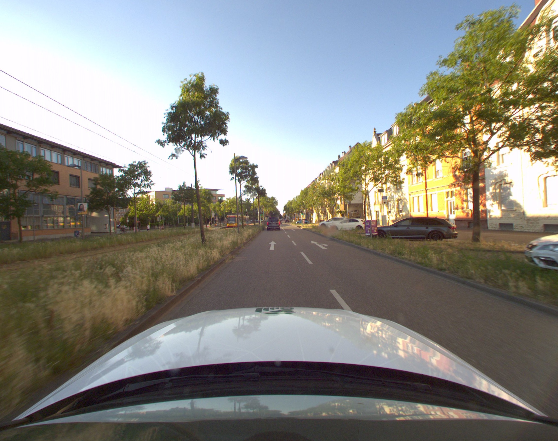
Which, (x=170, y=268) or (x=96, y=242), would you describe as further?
(x=96, y=242)

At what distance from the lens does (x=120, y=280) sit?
4515 mm

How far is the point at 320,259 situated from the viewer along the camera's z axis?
887 cm

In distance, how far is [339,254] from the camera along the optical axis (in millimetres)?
9980

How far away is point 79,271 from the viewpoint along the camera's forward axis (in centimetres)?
471

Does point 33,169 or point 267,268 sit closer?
point 267,268

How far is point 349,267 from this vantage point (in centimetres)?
732

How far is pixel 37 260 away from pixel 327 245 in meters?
14.4

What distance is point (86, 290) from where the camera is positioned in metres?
3.34

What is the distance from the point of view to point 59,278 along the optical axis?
4.99m

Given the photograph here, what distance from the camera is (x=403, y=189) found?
32264mm

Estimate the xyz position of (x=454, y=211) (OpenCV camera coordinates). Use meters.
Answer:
(17.25, -0.88, 23.84)

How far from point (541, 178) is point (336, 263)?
57.4 feet

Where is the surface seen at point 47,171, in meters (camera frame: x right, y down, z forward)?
(-23.30, -4.81, 23.04)

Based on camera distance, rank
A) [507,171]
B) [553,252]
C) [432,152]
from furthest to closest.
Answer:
1. [507,171]
2. [432,152]
3. [553,252]

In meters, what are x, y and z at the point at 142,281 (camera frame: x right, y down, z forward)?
(-2.61, 1.14, 4.45)

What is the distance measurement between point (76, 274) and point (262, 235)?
18.0 metres

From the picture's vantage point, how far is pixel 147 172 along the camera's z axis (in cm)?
2342

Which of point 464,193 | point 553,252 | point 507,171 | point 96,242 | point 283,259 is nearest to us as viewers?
point 553,252

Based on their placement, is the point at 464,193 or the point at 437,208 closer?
the point at 464,193

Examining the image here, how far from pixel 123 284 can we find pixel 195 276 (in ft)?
6.04

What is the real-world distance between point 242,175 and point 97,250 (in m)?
13.8

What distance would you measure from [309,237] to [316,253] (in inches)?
361
